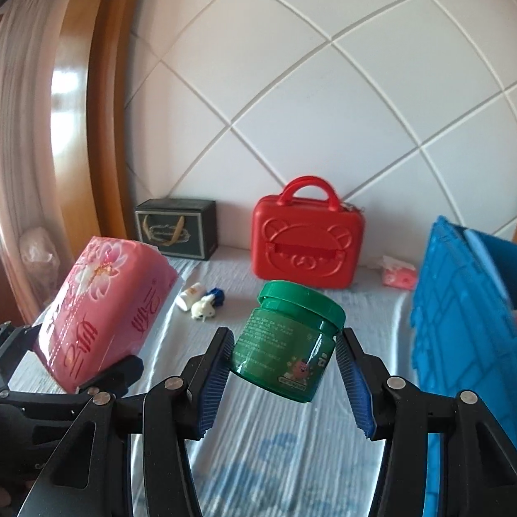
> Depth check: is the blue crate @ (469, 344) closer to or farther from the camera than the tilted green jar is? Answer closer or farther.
farther
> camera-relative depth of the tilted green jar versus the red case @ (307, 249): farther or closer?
closer
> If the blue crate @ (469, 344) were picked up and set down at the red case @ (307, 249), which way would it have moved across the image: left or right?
left
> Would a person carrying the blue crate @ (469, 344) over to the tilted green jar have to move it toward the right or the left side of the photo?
left
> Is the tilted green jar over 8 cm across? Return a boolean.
false
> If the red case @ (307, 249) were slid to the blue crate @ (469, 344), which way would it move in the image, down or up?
down
